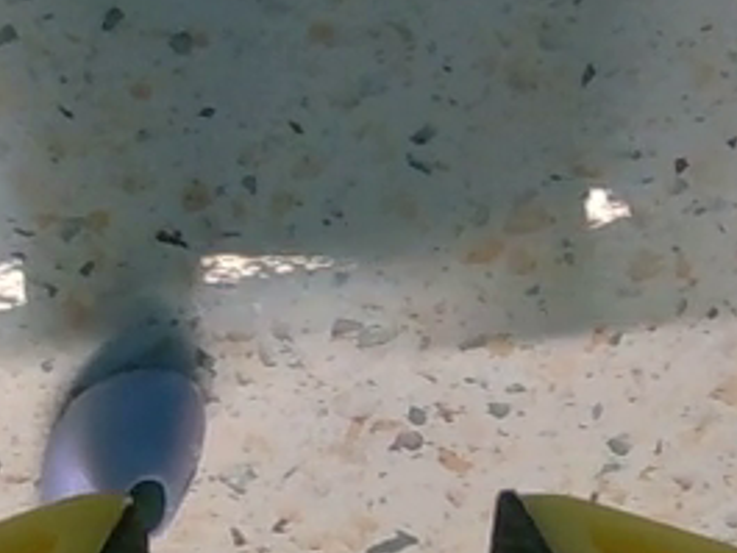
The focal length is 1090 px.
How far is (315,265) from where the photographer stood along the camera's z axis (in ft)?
0.35

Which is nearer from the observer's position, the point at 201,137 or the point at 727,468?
the point at 201,137

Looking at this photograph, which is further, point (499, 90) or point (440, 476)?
point (440, 476)

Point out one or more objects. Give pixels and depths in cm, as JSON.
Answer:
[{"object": "loose earbud", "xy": [126, 421], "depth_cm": 10.6}]

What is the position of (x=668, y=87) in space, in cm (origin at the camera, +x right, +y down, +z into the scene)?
(2.8, -1.7, 10.1)

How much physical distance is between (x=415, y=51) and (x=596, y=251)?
1.09 inches

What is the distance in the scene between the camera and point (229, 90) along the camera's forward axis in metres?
0.10

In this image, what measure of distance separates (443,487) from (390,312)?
23mm

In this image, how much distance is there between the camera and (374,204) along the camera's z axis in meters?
0.10

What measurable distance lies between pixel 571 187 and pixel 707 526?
4.6cm

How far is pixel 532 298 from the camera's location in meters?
0.11

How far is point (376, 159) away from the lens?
102 millimetres

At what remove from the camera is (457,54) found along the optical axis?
0.320 ft

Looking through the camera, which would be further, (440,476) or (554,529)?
(440,476)

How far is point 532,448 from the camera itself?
0.12 metres

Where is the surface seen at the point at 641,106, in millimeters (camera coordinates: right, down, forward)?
(25, -16, 101)

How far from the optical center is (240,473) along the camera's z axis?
0.12 meters
